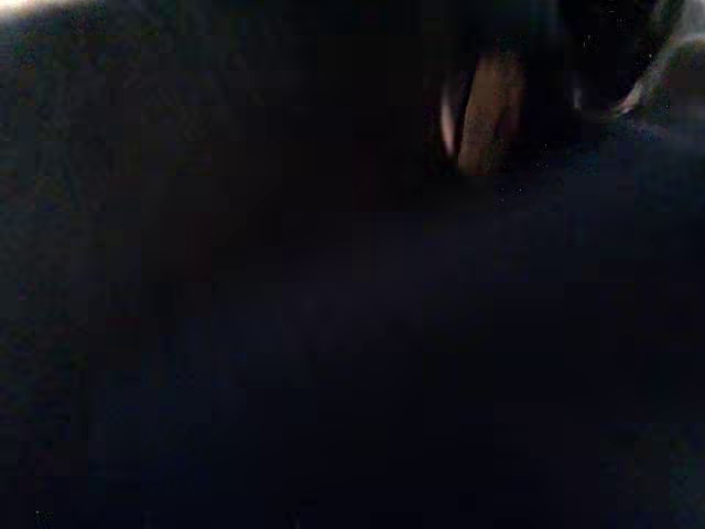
What's the as-the-crow-flies distance from the surface at (239,171) to the surface at (142,434)? Give it in cm. Answer in a sentence.
It comes to 4.5 cm.
What's the depth of the surface at (142,434) in this frame? Give it in cm. Answer in a sentence.
It's roughly 3.6 cm from the lens.
How far off is the surface at (239,171) from whoever took this picture? Give it in cm. Tell me briefly.
Depth: 6.9 cm.
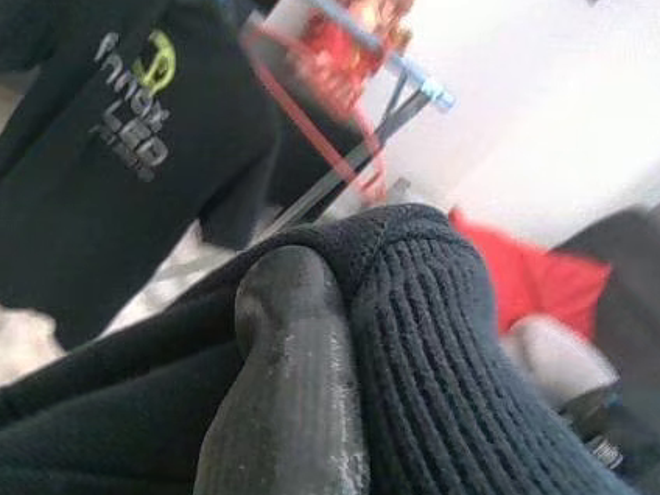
What's the as-the-crow-flies distance from the surface at (162,148) to the surface at (105,173)? Give it in cm. Answer in a sentence.
It comes to 9.3 cm.
What's the depth of the surface at (324,371) in this frame? Give it in cm. Answer in a sentence.
It's roughly 6.7 cm from the lens.
How far off is the surface at (411,259) from whoever took this picture? Give it in cm. Tell me briefly.
Depth: 8.5 cm.
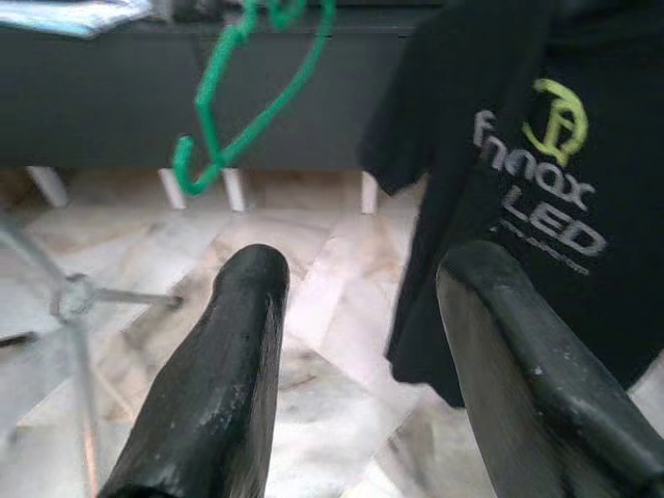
What's the as-the-crow-flies distance from the surface at (160,53) to the surface at (596,211)? Give it in cm. Answer in a sentence.
It comes to 86.2 cm.
What's the depth of the surface at (418,234) in this frame? Give it in cm. Answer in a sentence.
It's roughly 57.4 cm from the lens.
How far off is the surface at (160,53) from whoever took this picture? Give it in cm. Tell me briefly.
Depth: 86.6 cm.
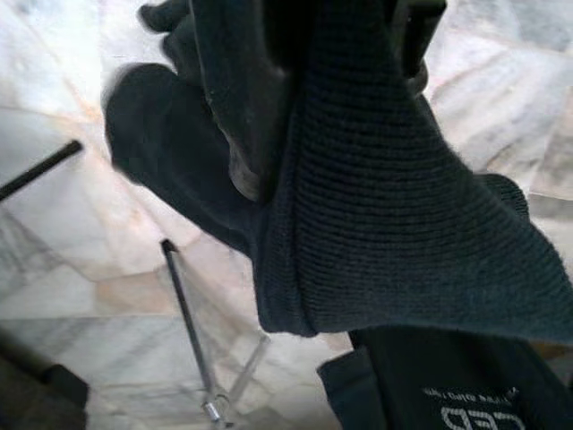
What's the as-the-crow-flies distance from the surface at (141,386) to the surface at (494,29)? Give it in cm. Answer in a sentence.
It comes to 125.0 cm.
What's the depth of the surface at (496,85) in this frame? Give it in cm. Answer in a sentence.
It's roughly 70.1 cm from the lens.
How far off is the surface at (141,331) from whoever took this picture? Give it in cm. Tell me briefly.
Depth: 95.6 cm.
